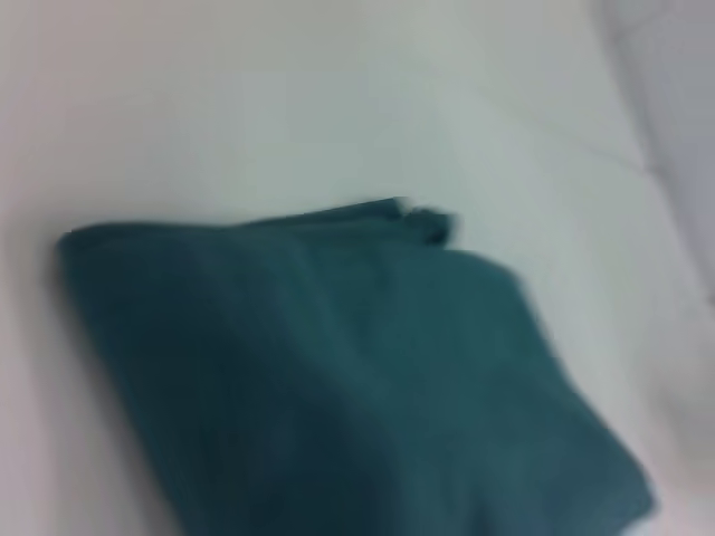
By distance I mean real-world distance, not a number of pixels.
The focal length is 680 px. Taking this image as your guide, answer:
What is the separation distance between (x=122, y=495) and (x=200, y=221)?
0.130 meters

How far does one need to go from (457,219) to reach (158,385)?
304 mm

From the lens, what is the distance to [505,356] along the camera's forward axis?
1.503 feet

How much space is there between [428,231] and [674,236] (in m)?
0.519

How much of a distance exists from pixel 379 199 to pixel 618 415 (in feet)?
0.934

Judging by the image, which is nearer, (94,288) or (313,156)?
(94,288)

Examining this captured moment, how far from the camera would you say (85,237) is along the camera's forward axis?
0.891ft

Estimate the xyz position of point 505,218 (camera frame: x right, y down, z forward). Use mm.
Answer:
(132, -45, 577)

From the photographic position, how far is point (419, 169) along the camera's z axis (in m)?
0.502

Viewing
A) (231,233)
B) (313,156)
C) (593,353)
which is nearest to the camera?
(231,233)

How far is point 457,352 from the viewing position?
0.416 m

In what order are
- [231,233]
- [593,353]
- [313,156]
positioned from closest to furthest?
[231,233], [313,156], [593,353]

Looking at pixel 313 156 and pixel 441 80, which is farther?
pixel 441 80

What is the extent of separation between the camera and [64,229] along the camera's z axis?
0.884ft

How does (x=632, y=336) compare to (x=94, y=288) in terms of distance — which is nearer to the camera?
(x=94, y=288)

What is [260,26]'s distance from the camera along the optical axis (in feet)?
1.415

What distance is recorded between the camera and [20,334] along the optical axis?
239mm

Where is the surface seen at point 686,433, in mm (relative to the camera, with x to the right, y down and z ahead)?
(318, 154, 649)

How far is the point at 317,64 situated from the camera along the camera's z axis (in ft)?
1.519

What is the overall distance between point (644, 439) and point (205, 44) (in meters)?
0.463

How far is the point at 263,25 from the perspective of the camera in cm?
43.3

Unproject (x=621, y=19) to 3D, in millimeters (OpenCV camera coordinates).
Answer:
(359, -335, 910)

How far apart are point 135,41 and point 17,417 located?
20.4 cm
